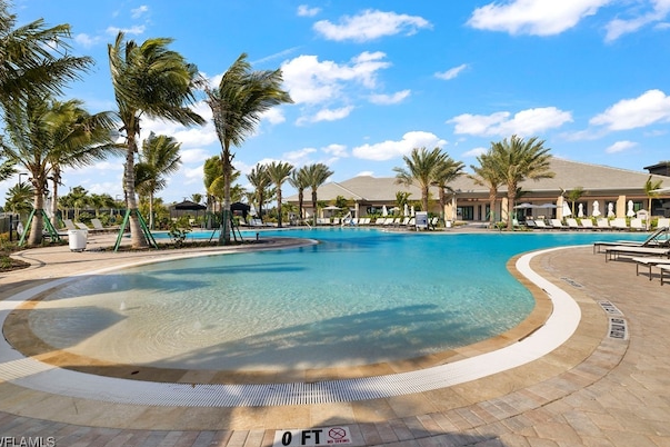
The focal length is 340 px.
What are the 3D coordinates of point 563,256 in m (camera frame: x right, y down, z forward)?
(8.86, 1.26, 13.27)

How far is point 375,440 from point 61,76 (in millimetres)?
8267

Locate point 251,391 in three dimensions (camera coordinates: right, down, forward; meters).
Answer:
(-0.80, 1.62, 3.31)

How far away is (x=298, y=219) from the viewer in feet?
131

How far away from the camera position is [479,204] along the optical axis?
135 feet

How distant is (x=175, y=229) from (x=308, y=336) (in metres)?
14.9

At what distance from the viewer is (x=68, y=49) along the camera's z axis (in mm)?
6463

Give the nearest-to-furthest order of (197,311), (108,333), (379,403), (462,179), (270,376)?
1. (379,403)
2. (270,376)
3. (108,333)
4. (197,311)
5. (462,179)

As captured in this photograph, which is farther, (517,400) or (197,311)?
(197,311)

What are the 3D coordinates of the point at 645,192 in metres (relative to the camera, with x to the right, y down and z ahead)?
(31.25, -3.11, 34.48)

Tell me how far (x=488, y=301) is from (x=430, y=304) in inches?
47.5

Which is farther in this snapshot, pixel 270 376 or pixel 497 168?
pixel 497 168

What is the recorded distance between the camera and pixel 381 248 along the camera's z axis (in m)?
17.2

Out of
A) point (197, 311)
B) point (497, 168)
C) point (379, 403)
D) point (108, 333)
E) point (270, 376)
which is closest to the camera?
point (379, 403)

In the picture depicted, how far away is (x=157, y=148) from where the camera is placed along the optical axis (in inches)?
1079

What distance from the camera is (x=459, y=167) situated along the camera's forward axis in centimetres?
3313

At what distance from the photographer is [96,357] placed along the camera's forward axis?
14.1 feet

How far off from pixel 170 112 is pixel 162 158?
14227 millimetres

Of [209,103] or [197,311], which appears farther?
[209,103]

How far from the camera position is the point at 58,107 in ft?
53.9

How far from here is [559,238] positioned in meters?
23.2

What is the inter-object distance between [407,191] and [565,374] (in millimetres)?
43112

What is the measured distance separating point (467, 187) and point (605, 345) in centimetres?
3909
